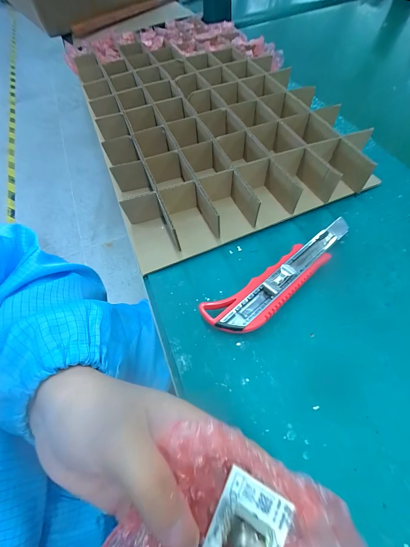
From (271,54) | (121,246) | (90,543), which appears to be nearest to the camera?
(90,543)

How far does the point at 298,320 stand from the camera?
21.8 centimetres

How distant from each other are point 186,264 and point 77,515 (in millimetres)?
282

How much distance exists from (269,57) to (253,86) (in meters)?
0.094

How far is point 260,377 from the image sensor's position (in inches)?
7.86

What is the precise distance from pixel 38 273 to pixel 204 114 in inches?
11.45

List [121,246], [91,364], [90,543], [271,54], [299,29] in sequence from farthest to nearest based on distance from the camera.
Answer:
1. [121,246]
2. [299,29]
3. [271,54]
4. [90,543]
5. [91,364]

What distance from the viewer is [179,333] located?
8.83 inches

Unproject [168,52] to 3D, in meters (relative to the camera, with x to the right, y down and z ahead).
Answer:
(-0.065, -0.395, 0.420)

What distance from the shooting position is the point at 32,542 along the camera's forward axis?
164 millimetres

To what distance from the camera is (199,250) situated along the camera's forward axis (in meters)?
0.256

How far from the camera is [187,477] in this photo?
0.118 m

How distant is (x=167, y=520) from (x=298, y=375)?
0.137 m

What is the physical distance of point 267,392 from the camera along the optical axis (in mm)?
193

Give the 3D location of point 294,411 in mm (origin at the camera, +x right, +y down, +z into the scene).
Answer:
(71, 109, 186)

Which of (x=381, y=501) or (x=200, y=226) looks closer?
(x=381, y=501)

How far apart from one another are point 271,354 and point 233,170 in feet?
0.642

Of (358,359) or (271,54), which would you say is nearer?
(358,359)

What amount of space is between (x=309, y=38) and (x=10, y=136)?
1.961 meters

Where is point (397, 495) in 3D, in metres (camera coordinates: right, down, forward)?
(0.131, 0.151, 0.159)

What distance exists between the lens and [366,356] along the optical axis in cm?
20.2

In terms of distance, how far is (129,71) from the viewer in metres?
0.384

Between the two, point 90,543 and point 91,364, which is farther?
point 90,543
